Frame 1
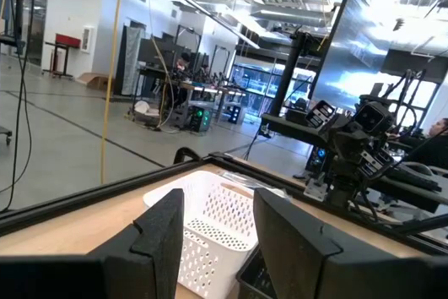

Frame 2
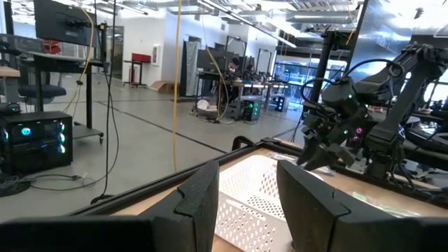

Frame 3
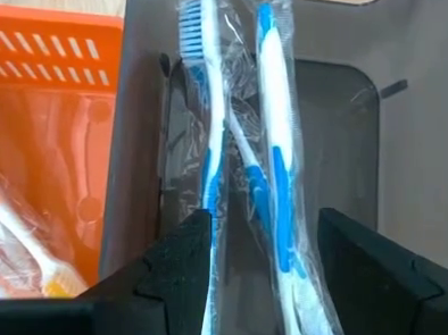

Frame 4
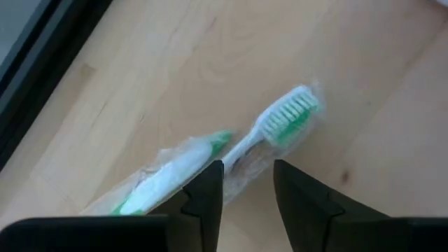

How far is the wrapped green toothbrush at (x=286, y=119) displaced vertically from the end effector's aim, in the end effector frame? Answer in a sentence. In the end effector frame, the vertical misalignment between the approach axis and the wrapped green toothbrush at (x=286, y=119) is 23 mm up.
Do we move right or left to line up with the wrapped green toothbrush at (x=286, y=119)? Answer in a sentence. For alignment with the wrapped green toothbrush at (x=286, y=119), the direction of travel is right.
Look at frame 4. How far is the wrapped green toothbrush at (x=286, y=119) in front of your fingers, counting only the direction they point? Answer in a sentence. In the gripper's forward direction, the gap from the tips to the wrapped green toothbrush at (x=286, y=119) measures 5 mm.
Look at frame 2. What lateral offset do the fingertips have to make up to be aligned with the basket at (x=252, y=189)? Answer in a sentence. The TCP must translate sideways to align with the basket at (x=252, y=189), by 46 mm to the right.
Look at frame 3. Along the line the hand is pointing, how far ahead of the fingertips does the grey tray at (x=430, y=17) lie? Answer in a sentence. Ignoring sideways offset, the grey tray at (x=430, y=17) is ahead of the fingertips along the gripper's pointing direction by 67 mm.
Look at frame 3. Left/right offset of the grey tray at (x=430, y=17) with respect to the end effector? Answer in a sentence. The off-center distance of the grey tray at (x=430, y=17) from the gripper centerline is 74 mm to the right.
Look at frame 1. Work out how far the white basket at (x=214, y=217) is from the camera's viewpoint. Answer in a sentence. The white basket at (x=214, y=217) has a depth from the camera of 482 mm.
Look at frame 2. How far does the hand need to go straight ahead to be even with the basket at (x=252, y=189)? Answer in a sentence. Ignoring sideways offset, the basket at (x=252, y=189) is ahead of the fingertips along the gripper's pointing direction by 317 mm.
